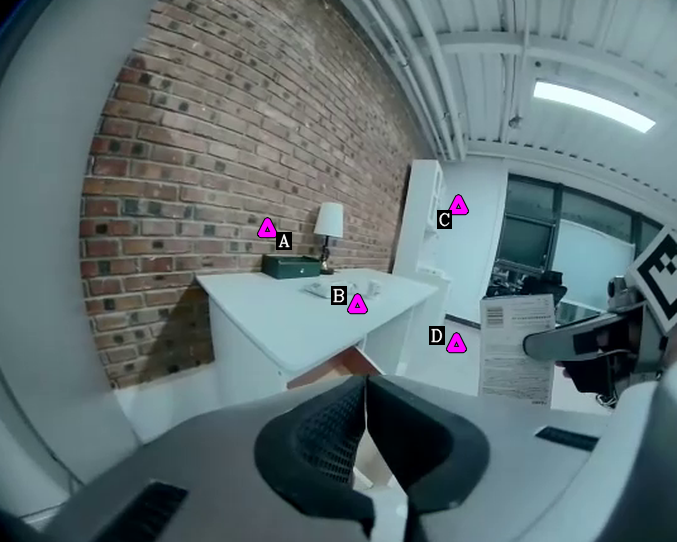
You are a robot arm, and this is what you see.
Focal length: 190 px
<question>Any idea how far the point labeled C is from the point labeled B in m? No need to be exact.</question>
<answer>~3.1m</answer>
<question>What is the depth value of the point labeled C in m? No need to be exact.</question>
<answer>~2.8m</answer>
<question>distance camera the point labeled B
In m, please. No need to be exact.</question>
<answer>~0.7m</answer>
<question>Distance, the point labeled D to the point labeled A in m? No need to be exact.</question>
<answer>~2.5m</answer>
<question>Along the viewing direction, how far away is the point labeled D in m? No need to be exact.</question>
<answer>~2.1m</answer>
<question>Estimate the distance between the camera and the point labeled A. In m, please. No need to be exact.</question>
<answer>~0.9m</answer>
